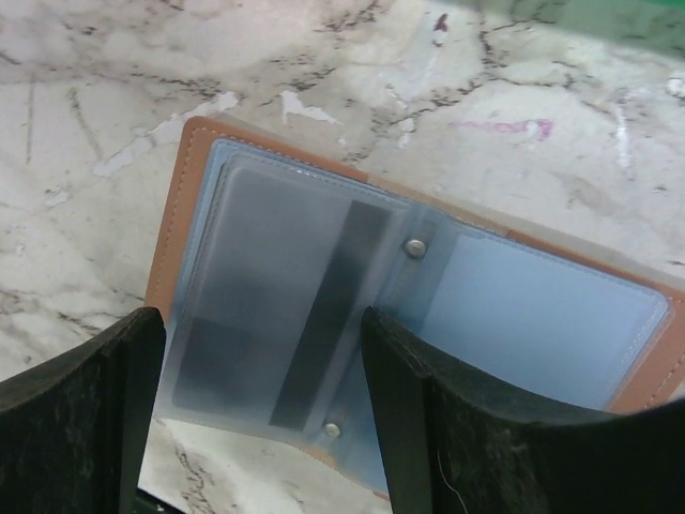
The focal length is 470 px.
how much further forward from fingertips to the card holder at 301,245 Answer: 0.017 m
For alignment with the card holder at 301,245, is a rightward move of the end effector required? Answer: Yes
